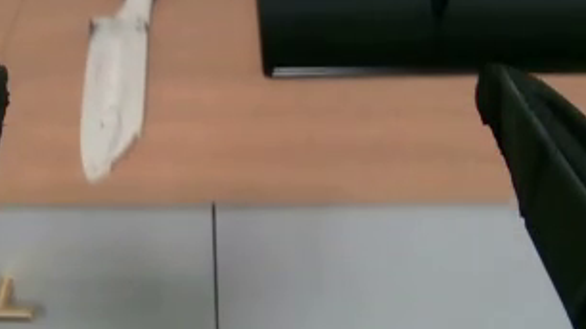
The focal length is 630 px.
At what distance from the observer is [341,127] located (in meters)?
0.414

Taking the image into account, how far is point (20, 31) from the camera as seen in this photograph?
1.484 feet

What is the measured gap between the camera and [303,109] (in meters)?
0.421

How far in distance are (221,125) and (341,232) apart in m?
0.113

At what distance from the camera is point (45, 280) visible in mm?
486

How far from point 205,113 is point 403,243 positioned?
16.6 centimetres

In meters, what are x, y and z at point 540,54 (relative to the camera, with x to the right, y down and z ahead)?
(0.177, -0.081, 0.480)

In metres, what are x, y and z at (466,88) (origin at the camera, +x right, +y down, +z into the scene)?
(0.116, -0.053, 0.447)

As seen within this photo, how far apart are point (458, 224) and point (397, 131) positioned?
0.267 feet

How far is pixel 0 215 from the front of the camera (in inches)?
16.34

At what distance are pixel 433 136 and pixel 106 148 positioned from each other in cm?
20.7

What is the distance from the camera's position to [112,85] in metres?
0.405

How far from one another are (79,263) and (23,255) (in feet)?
0.137

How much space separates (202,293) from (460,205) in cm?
21.5

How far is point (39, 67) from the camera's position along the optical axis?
0.427m

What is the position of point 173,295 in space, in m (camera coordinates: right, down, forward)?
(-0.099, 0.106, 0.519)

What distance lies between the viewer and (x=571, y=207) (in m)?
0.101

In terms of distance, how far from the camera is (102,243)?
0.452 meters
